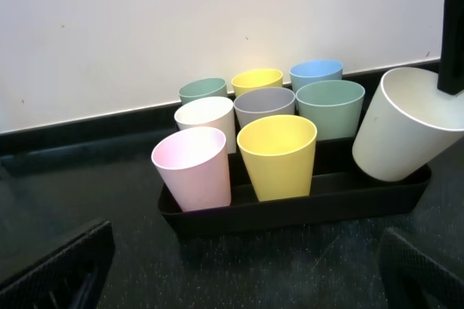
Would a ruler show the pink cup @ (190, 154) as wider than 10 centimetres? Return JSON.
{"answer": false}
Order the green cup @ (209, 84) and the white cup @ (400, 141) by distance to the camera: which is closest? Return JSON.
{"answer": "white cup"}
depth from camera for the pink cup @ (190, 154)
Measure in cm. Return JSON.
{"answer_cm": 31.1}
Estimate depth: the blue cup @ (314, 67). Measure in cm. Return JSON.
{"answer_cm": 41.4}
